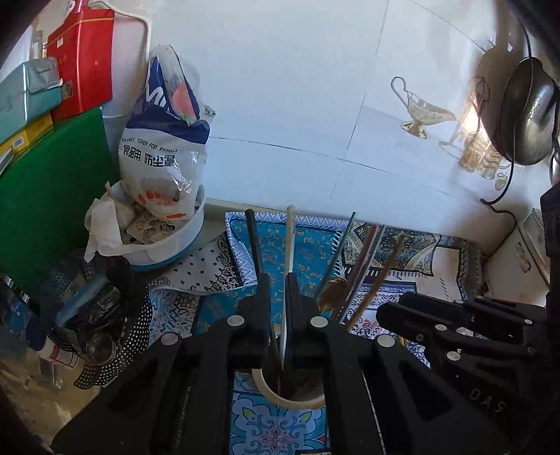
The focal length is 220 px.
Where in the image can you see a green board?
(46, 196)

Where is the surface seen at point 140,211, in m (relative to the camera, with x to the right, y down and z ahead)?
(-0.232, -0.023, 0.301)

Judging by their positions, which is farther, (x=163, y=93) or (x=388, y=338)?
(x=163, y=93)

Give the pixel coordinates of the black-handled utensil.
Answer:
[254,245]

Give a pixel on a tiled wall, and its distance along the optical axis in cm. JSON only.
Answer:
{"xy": [298, 88], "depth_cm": 25.0}

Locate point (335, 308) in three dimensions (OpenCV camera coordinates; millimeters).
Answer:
(51, 77, 186)

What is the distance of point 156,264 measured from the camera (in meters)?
0.26

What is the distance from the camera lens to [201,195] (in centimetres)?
31.0

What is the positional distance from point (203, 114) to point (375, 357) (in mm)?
263

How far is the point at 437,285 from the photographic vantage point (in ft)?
1.24

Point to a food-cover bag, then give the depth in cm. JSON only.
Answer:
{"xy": [165, 158], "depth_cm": 21.9}

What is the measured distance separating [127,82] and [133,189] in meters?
0.20

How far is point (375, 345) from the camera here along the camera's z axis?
6.4 cm

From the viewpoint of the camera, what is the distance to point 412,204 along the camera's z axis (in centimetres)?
35.8

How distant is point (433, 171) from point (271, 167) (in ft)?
0.95

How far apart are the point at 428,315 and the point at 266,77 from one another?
0.31m

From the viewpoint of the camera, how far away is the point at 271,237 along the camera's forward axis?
0.41 m

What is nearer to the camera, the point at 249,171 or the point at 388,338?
the point at 388,338

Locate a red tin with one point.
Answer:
[84,56]

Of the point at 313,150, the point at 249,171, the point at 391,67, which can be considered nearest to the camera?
the point at 391,67

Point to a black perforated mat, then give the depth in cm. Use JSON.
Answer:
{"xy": [135, 336], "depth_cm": 19.8}

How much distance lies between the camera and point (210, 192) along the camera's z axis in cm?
38.5

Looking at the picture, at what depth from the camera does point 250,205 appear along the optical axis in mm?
398
